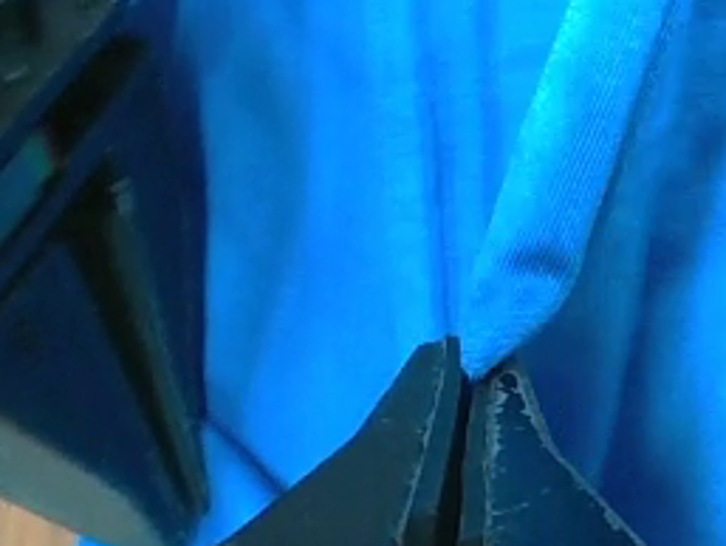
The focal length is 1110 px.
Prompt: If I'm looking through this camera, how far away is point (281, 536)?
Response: 8.8cm.

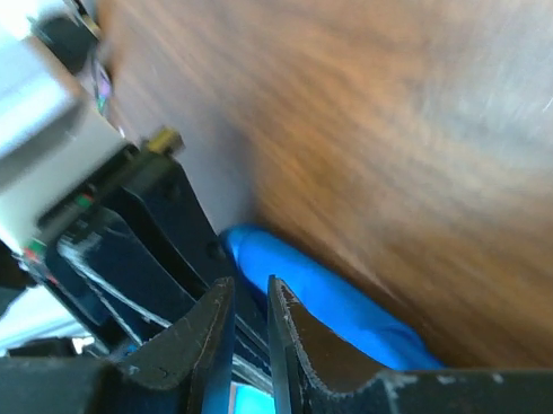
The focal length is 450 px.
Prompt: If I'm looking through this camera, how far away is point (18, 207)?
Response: 14.4cm.

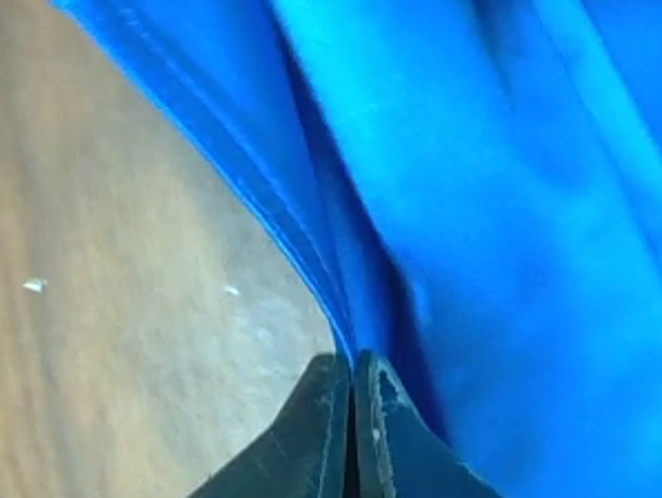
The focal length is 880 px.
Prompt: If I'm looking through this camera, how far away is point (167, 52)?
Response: 15.0cm.

